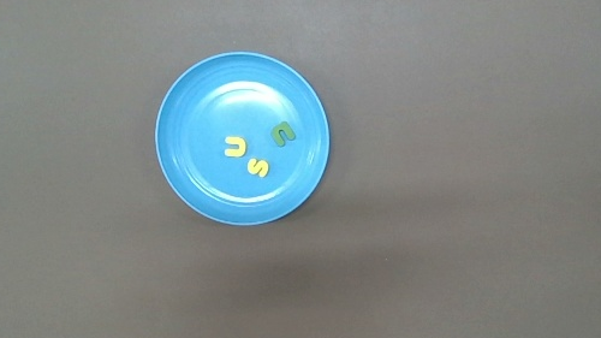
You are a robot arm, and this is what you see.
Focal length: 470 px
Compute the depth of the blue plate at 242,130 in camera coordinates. Roughly 54.7 centimeters from the viewpoint.
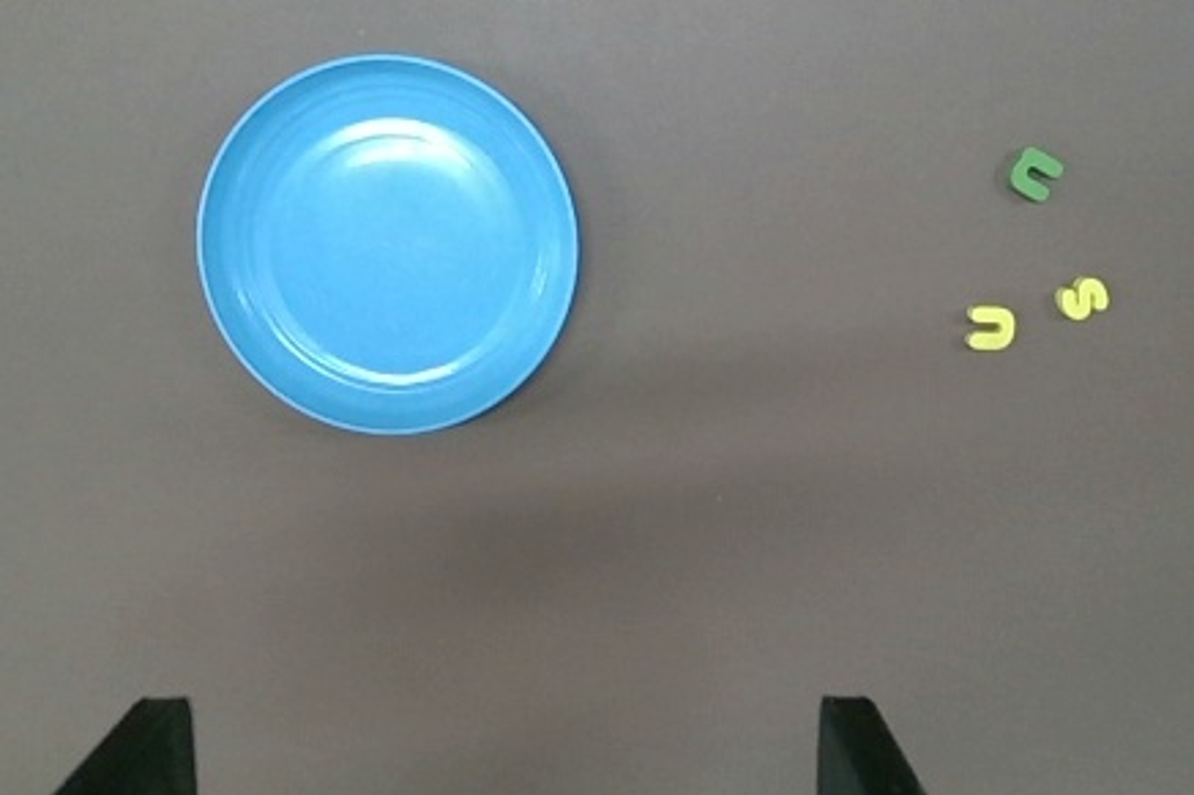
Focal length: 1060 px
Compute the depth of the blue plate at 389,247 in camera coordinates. Roughly 56.6 centimeters from the viewpoint.
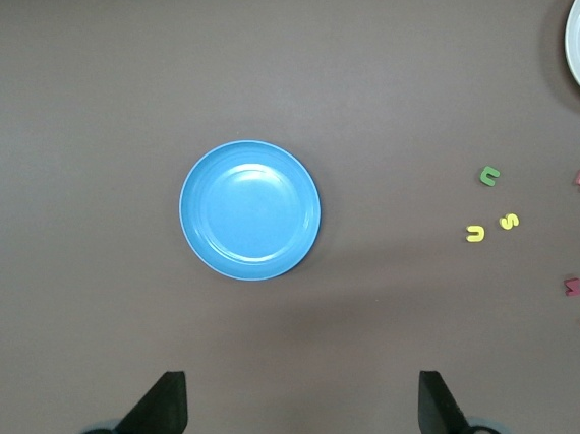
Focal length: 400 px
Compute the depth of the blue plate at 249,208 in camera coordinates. Roughly 56.9 centimeters from the viewpoint.
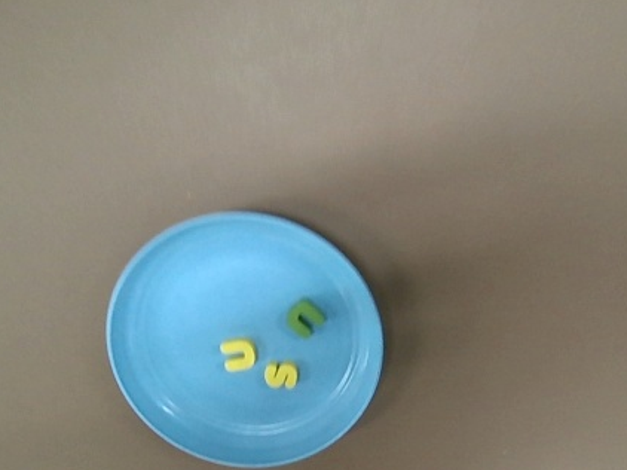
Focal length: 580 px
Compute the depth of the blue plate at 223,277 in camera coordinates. Roughly 41.6 centimeters from the viewpoint.
